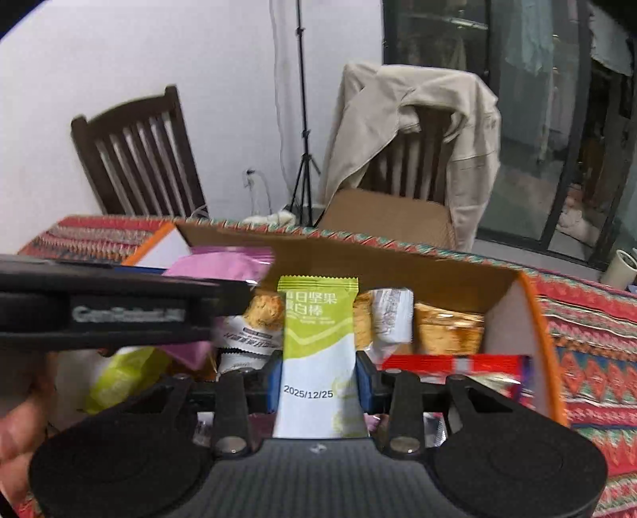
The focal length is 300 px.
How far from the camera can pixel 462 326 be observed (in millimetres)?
224

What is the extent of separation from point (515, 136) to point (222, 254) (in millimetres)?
1778

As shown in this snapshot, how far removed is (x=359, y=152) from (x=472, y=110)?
1.252 feet

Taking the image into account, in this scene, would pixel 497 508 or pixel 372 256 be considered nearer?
pixel 497 508

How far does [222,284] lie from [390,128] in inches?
34.01

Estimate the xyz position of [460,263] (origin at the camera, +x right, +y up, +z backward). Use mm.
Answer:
(110, 19, -211)

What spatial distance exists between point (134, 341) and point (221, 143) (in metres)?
1.181

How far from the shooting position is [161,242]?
254 mm

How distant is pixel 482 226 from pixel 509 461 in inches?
74.87

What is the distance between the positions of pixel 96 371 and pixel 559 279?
0.491 m

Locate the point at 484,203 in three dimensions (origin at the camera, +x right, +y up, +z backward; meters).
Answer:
(0.526, 0.267, -0.813)

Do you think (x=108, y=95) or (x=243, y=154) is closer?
(x=108, y=95)

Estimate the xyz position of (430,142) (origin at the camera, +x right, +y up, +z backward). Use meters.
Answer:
(0.347, 0.451, -0.797)

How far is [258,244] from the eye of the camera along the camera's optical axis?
0.844 ft

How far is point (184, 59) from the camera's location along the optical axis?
703 mm

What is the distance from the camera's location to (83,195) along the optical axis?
0.561m

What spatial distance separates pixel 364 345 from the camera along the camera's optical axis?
0.190 metres

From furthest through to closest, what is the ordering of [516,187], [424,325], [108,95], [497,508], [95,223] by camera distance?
[516,187] > [108,95] > [95,223] > [424,325] > [497,508]

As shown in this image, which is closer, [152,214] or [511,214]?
[152,214]

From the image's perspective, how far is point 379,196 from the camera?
905 millimetres

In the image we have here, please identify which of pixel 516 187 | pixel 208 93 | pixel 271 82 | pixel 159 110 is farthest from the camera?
pixel 516 187

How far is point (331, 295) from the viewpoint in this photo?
0.158 metres

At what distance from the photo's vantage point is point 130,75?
0.549 meters
